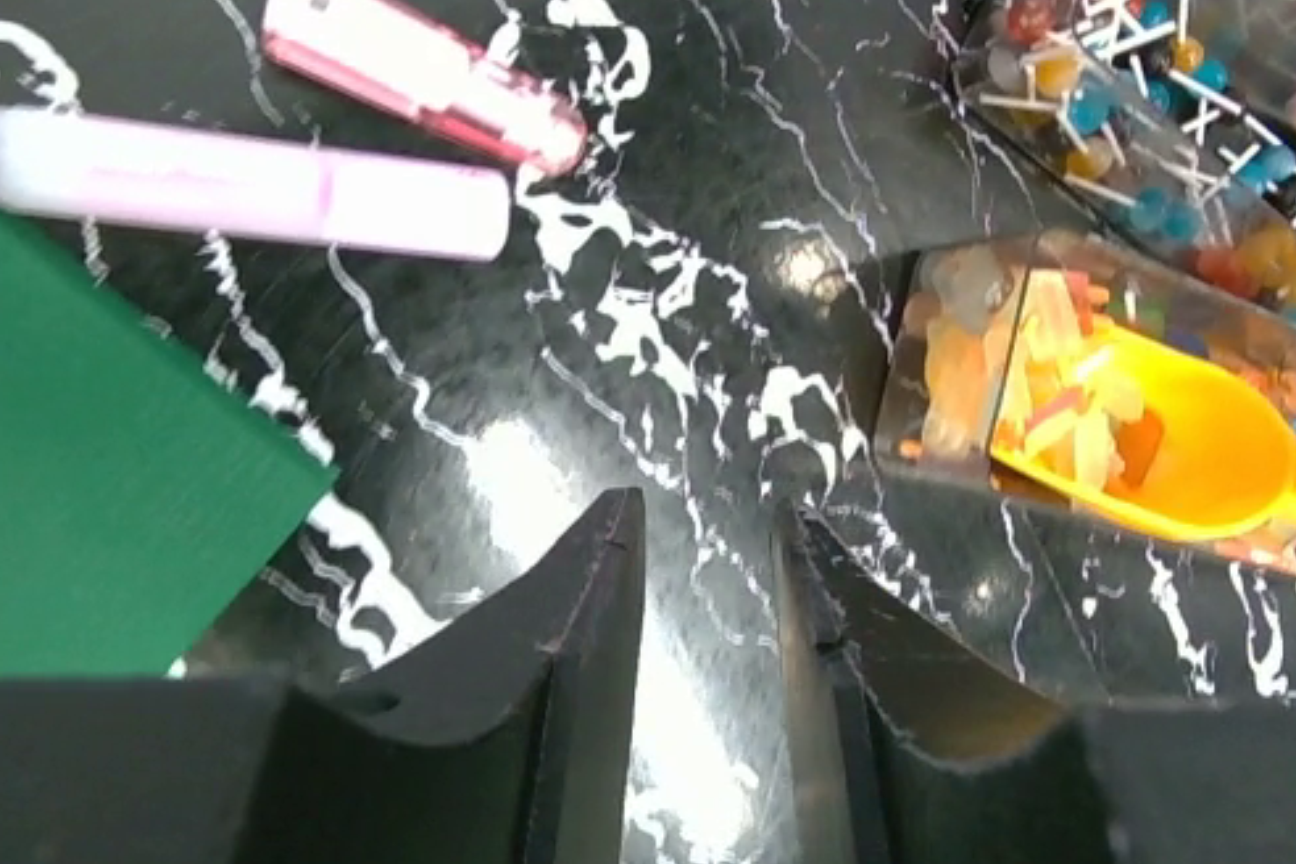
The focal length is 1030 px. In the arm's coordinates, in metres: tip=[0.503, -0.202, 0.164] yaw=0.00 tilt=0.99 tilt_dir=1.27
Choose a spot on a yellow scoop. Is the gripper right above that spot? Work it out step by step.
Yellow scoop: pixel (1231, 470)
Going straight down, the gripper lands at: (489, 482)
Error right in the picture ~ 0.230 m
Error up in the picture ~ 0.005 m
Picture right, in the arm's axes = (cos(yaw), sin(yaw)) = (cos(0.00), sin(0.00)) = (1.000, 0.000)
Picture up, in the arm's axes = (-sin(yaw), cos(yaw)) = (0.000, 1.000)
Move = error right * picture right + error up * picture up = 0.230 * (1.000, 0.000) + 0.005 * (0.000, 1.000) = (0.230, 0.005) m
New position = tip + move = (0.503, -0.202) + (0.230, 0.005) = (0.733, -0.197) m
Distance to move = sqrt(0.230**2 + 0.005**2) = 0.230 m
Lined up (within 0.02 m)? 0.230 >= 0.02, so no
